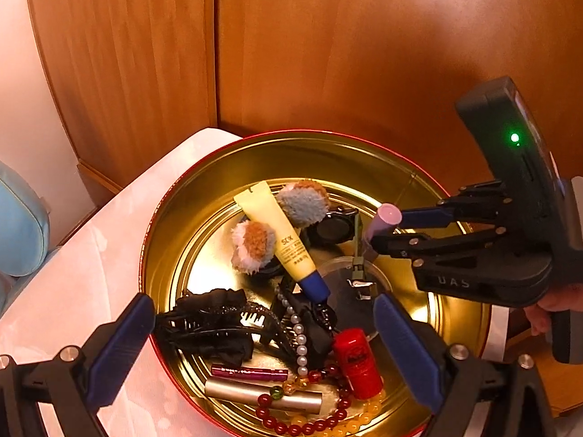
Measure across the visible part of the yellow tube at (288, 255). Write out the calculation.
Physical size ≈ 9.8 cm
Edges: (249, 188), (316, 302)
Size in the image = √((316 − 249)² + (302 − 188)²) = 132 px
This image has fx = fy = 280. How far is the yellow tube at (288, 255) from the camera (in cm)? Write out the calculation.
Depth = focal length × physical size / size in the image = 280 × 9.8 / 132 = 20.8 cm
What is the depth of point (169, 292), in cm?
20.7
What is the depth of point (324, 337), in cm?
17.1
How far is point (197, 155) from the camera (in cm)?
35.1
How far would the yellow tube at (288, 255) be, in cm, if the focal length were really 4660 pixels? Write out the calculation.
Depth = focal length × physical size / size in the image = 4660 × 9.8 / 132 = 346.0 cm
